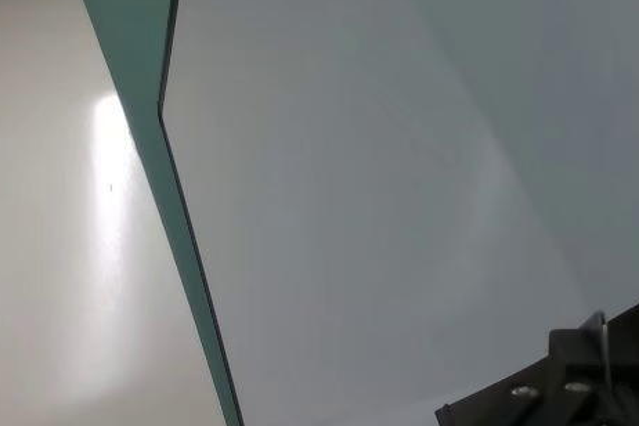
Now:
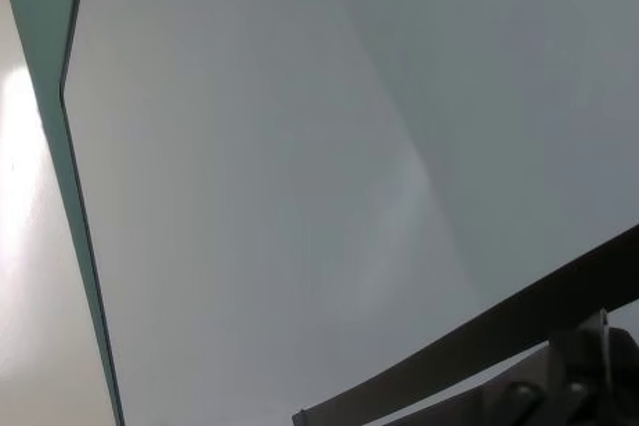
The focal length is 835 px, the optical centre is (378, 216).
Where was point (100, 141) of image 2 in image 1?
[204, 157]
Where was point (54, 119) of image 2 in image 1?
[144, 140]
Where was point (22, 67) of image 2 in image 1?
[112, 93]
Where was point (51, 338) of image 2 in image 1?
[160, 351]
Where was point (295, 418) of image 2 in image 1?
[438, 413]
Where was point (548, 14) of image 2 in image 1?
out of view
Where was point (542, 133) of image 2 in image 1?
out of view
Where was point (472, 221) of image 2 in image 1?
[637, 204]
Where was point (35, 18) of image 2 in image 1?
[118, 44]
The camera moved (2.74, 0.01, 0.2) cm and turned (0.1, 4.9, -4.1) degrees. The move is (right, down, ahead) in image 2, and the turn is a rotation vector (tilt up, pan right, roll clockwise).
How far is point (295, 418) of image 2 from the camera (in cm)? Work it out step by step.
Same point in image 1: (438, 413)
Lens distortion: small
With the camera's turn undone = (438, 413) rotated by (-0.1, -4.9, 4.1) degrees = (352, 415)
Disparity in x = 352 − 295 = 57 px
Pixels from centre = 352 − 378 = -26 px
Depth = (focal length × move right − pixels from centre × move ahead) ÷ disparity = (835 × 2.74 − (-26) × 0.2) ÷ 57 = (2287.9 − (-5.2)) ÷ 57 = 2293.1 ÷ 57 = 40.2 cm
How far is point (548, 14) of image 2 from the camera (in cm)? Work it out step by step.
Same point in image 1: out of view, so can't triangulate
Depth by eye ≈ 21.8 cm
